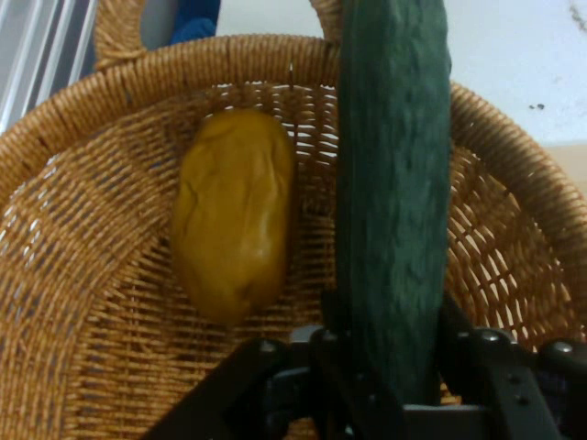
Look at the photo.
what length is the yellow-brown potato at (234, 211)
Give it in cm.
close to 9.3 centimetres

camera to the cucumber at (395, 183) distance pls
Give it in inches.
Estimated at 5.8 inches.

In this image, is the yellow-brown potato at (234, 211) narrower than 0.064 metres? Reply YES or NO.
YES

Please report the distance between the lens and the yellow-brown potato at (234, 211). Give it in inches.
8.5 inches or so.

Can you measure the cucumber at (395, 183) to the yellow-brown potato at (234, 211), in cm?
It comes to 8.6 centimetres.

